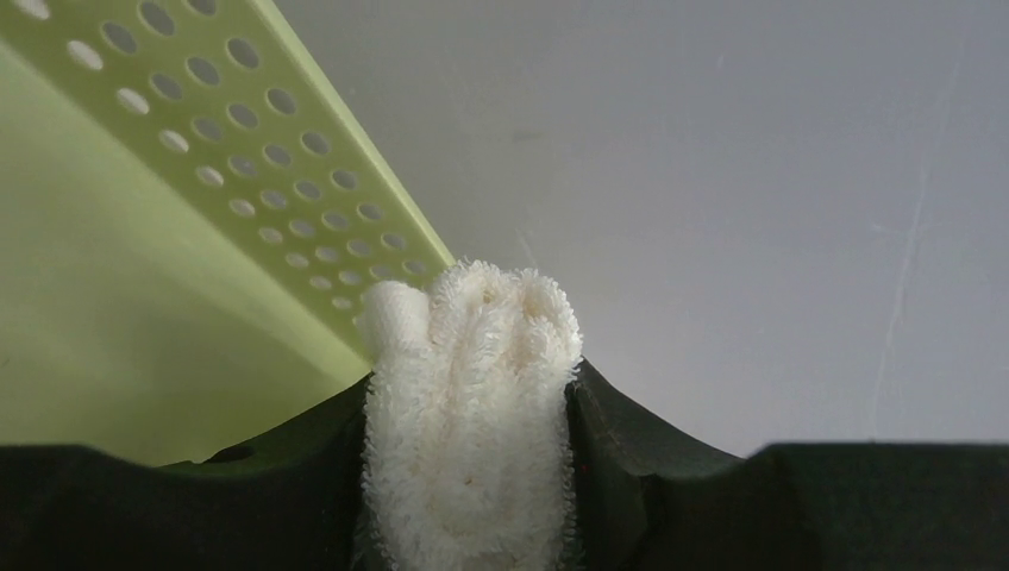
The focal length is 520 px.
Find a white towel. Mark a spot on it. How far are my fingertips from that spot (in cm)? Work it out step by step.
Where the fingertips would meet: at (483, 356), depth ≈ 14.9 cm
White towel: at (474, 344), depth ≈ 11.1 cm
Ahead = object depth − fingertip depth = 11.1 − 14.9 = -3.8 cm
Right of the fingertips ≈ 0.0 cm
Down from the fingertips ≈ -0.7 cm
Total distance = √(ahead² + right² + down²) = √((-3.8)² + 0.0² + (-0.7)²) = 3.9 cm
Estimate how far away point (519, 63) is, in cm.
14.9
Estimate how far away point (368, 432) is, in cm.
9.3
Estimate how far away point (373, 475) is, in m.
0.09
